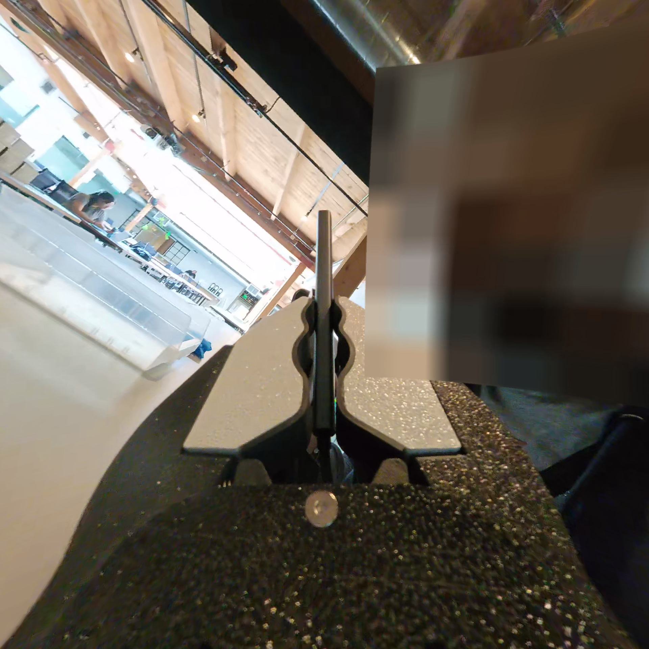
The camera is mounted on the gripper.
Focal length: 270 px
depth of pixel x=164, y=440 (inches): 2.5
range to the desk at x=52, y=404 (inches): 8.8
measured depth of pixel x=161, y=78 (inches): 173.1
